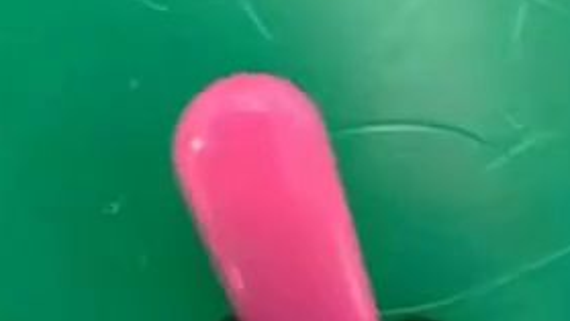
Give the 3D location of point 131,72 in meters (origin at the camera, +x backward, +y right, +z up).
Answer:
(-0.090, -0.020, 0.011)

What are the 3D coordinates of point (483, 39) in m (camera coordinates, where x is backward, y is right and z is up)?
(-0.092, 0.027, 0.016)

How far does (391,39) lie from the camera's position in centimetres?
9.1

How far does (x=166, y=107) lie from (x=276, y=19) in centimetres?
1.9

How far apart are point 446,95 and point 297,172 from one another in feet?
0.078

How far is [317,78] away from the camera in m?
0.091

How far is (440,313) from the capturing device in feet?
0.312

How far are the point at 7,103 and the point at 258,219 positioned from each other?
3.7 centimetres

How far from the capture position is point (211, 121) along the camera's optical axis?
8.6cm

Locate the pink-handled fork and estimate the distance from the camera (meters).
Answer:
[299, 305], 0.086 meters

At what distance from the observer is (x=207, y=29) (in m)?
0.090

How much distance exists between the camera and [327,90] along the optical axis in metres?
0.091

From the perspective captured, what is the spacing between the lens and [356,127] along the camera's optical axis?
92mm

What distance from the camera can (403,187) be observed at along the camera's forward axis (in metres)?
0.093

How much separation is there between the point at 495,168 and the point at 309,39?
0.031 m
